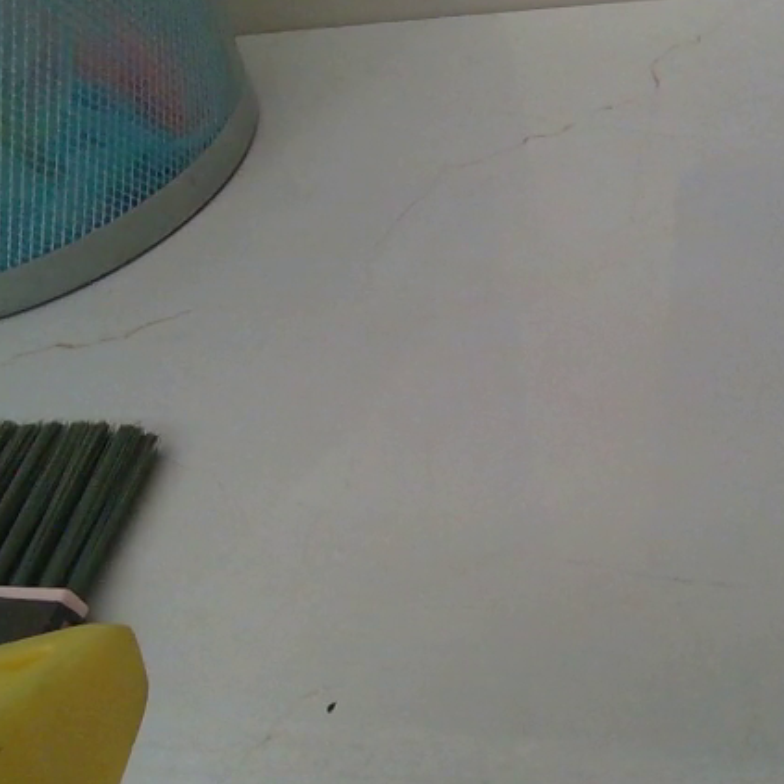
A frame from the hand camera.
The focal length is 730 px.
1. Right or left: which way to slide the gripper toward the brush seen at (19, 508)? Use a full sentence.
Horizontally, the brush seen at (19, 508) is offset from the gripper to the left.
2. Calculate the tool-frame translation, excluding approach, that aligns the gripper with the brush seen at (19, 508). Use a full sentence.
In the gripper frame, pointing the fingers straight at the brush seen at (19, 508) calls for a shift of 5.1 in left and 1.6 in down.
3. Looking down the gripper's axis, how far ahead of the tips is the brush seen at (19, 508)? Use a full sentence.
In the pointing direction, the distance still to close between the jaws and the brush seen at (19, 508) is 3.6 in.
